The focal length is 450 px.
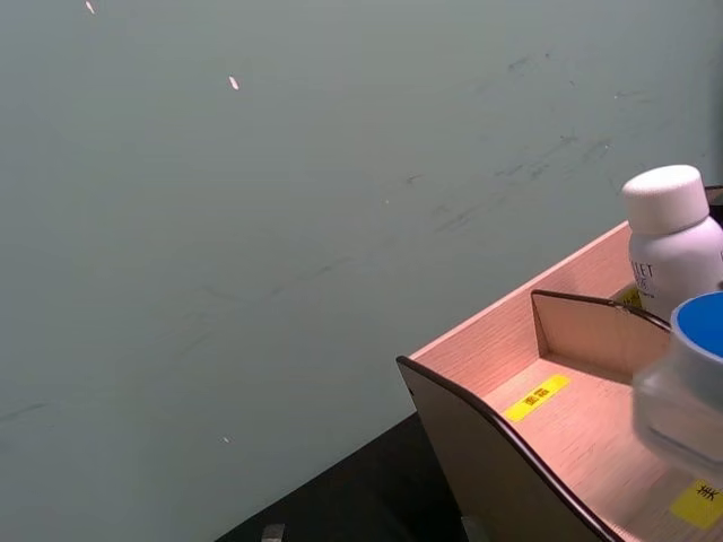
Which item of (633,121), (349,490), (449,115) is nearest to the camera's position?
(349,490)

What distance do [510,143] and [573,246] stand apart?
144 mm

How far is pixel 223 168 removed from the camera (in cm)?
36.9

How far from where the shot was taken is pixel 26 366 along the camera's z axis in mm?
343

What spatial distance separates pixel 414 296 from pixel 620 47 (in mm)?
361

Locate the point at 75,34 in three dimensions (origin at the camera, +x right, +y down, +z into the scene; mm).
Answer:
(-210, -168, 321)

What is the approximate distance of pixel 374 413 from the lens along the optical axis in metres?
0.451

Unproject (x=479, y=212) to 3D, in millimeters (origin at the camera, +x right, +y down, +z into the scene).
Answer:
(120, -53, 458)

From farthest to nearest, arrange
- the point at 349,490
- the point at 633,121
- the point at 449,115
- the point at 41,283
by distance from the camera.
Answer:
the point at 633,121, the point at 449,115, the point at 349,490, the point at 41,283

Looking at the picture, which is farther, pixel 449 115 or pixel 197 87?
pixel 449 115

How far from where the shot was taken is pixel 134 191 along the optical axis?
1.147ft

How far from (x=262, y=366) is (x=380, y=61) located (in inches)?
11.67

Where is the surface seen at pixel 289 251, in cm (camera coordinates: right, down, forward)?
(-6.6, -1.2, 39.9)

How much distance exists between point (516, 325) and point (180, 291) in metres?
0.273

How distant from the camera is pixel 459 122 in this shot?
0.436 m

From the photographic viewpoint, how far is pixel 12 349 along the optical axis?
338mm

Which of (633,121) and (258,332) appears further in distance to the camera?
(633,121)

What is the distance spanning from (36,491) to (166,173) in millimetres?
280

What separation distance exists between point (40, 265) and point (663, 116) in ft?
2.147

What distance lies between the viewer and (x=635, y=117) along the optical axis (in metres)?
0.509

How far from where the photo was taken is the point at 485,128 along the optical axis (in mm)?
446

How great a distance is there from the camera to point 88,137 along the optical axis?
13.14 inches
